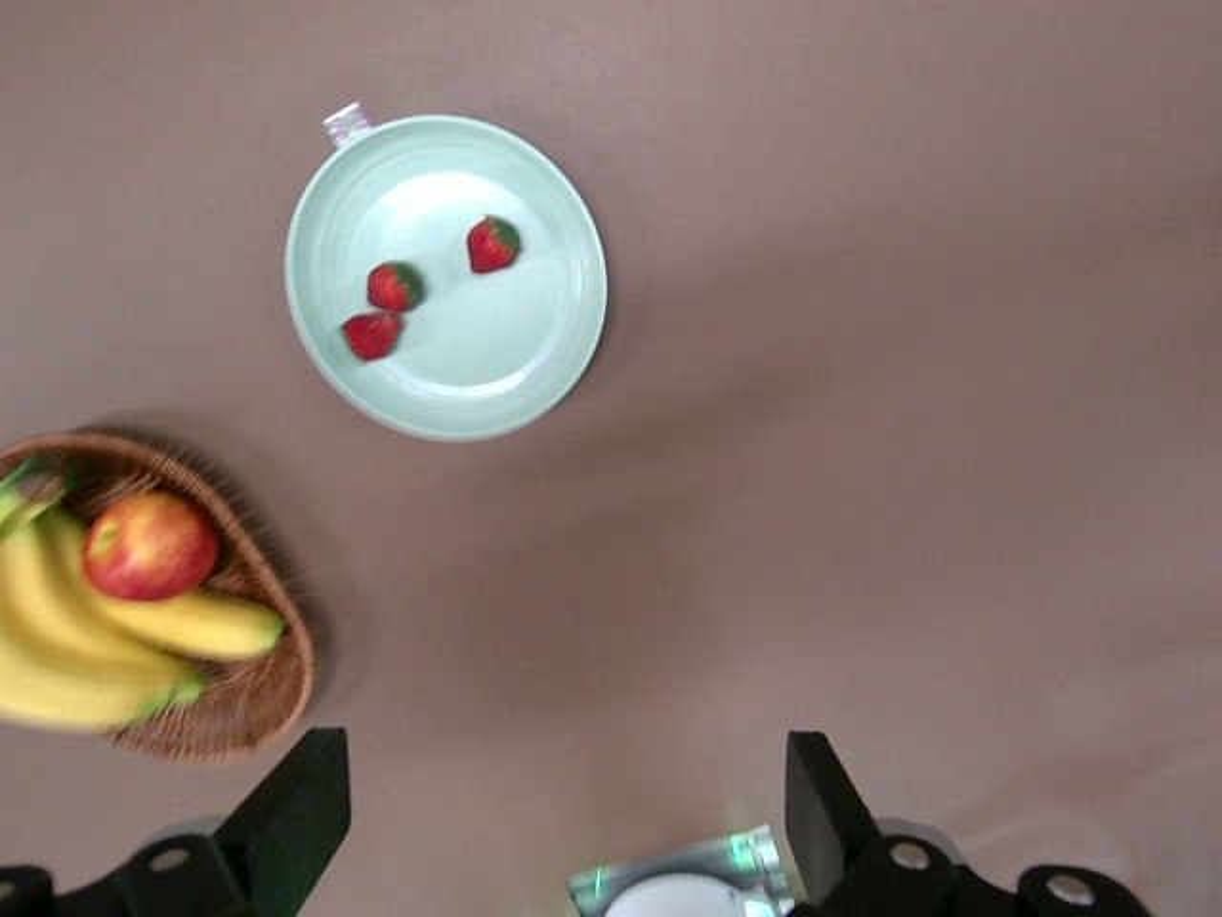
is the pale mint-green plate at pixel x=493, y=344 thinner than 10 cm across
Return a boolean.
False
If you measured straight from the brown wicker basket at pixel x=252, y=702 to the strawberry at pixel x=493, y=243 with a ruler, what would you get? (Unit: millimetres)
407 mm
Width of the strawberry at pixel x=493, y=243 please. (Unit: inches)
1.2 in
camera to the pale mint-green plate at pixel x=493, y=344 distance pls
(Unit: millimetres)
491 mm
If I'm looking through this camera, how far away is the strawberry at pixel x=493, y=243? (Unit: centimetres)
44.3 cm
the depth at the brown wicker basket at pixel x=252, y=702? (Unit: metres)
0.580 m
